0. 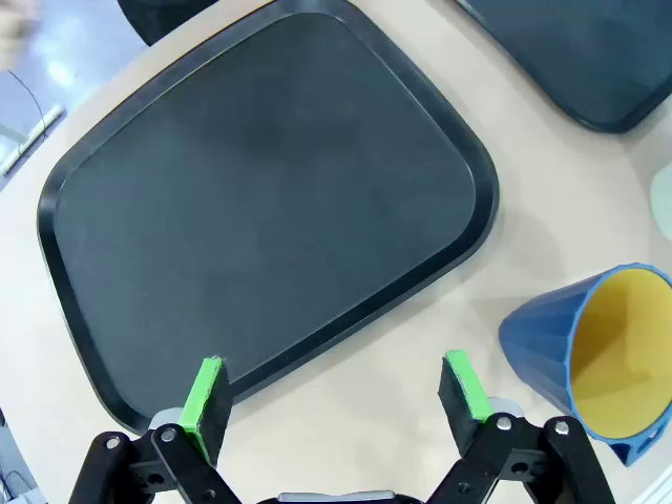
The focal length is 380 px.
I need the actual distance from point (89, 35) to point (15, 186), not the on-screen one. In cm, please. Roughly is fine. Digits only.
179
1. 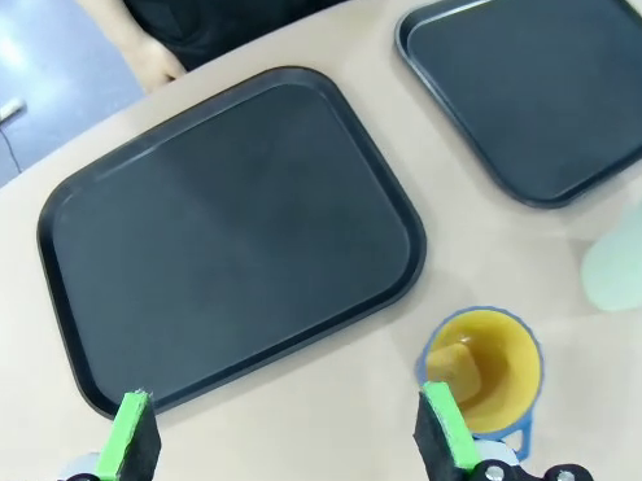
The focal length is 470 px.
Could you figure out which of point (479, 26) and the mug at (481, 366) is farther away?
point (479, 26)
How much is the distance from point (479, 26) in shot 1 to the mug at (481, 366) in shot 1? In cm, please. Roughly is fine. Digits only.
37
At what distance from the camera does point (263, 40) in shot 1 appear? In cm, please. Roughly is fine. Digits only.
50
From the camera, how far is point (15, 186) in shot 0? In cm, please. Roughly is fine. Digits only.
31
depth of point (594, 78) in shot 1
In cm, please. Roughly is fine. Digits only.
45
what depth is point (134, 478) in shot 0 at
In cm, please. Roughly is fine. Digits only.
8
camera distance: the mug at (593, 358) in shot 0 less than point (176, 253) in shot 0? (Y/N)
Y
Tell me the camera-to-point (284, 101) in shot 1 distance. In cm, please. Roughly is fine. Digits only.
46
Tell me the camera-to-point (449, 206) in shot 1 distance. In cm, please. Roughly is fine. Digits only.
42
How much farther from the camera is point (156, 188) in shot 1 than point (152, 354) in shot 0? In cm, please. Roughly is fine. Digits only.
19
